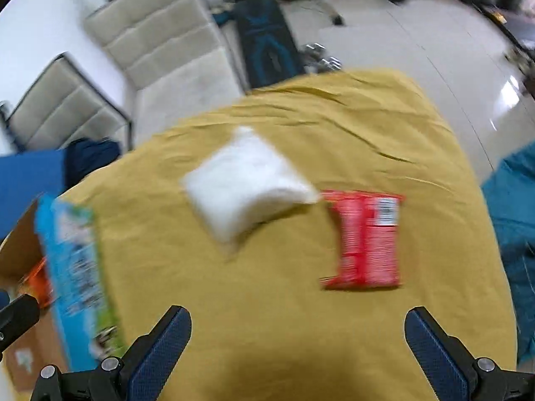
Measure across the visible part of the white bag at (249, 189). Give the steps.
Physical size ≈ 11.5 cm
Edges: (208, 228), (285, 157)
Size in the image = √((285 − 208)² + (228 − 157)²) = 105 px
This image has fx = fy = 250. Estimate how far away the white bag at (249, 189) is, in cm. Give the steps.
Distance from the camera = focal length × physical size / size in the image = 250 × 11.5 / 105 = 27.4 cm
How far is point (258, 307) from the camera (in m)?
0.267
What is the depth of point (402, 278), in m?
0.249
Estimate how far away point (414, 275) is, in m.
0.246
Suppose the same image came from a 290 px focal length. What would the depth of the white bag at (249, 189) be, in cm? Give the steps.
Distance from the camera = focal length × physical size / size in the image = 290 × 11.5 / 105 = 31.8 cm
